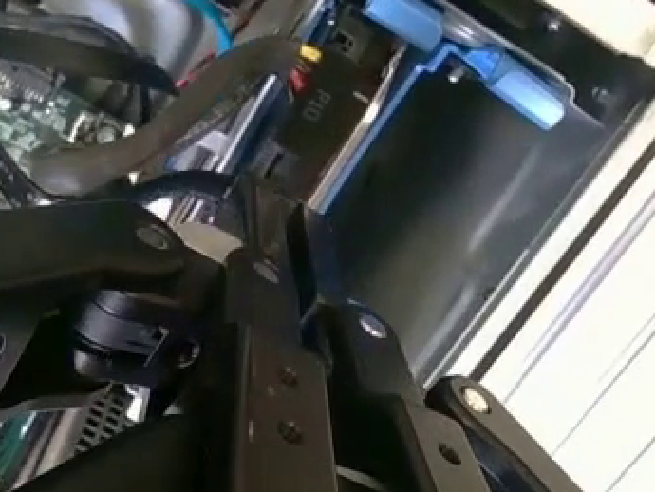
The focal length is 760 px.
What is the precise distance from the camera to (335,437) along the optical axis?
0.110m

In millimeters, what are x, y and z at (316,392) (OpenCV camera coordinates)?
(-2, 18, 95)

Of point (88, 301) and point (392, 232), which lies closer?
point (88, 301)

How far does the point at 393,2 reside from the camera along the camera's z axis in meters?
0.151

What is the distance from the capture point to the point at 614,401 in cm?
38.2

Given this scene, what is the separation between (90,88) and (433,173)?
5.41 inches

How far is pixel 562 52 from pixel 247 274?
90mm

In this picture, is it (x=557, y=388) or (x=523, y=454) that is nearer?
(x=523, y=454)

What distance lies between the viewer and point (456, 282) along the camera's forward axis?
200mm

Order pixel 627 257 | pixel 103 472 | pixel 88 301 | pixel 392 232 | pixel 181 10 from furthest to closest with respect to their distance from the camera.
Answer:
1. pixel 627 257
2. pixel 181 10
3. pixel 392 232
4. pixel 88 301
5. pixel 103 472

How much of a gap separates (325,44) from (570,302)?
0.242m

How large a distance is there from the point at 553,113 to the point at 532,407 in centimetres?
25.1

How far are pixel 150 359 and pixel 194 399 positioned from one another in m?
0.015

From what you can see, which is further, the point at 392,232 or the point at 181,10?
the point at 181,10

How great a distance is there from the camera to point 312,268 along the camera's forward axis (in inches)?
5.33

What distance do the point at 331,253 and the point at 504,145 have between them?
3.54 inches

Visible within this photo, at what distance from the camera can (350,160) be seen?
0.177 metres

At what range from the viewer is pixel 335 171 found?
175 millimetres

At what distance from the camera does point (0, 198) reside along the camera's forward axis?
293mm

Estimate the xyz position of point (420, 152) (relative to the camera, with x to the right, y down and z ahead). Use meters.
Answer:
(0.033, -0.034, 0.279)

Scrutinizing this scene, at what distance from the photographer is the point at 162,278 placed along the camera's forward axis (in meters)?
0.107

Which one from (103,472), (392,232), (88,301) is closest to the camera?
(103,472)

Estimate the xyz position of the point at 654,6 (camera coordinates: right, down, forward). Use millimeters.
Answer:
(61, -45, 149)
